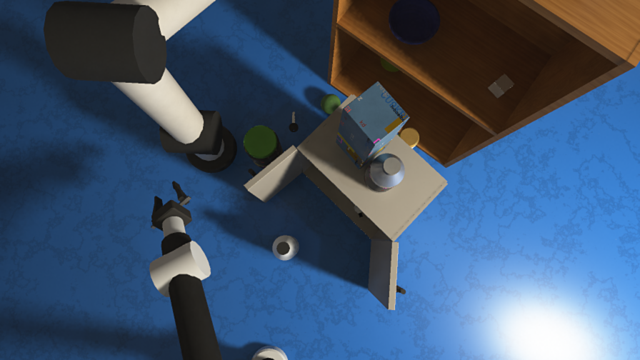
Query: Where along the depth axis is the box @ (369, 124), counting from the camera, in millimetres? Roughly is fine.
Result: Estimated at 564 mm.
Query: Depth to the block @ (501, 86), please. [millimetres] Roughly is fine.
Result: 717 mm.
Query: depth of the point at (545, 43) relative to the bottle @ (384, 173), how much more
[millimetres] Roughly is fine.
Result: It's 101 mm deeper.
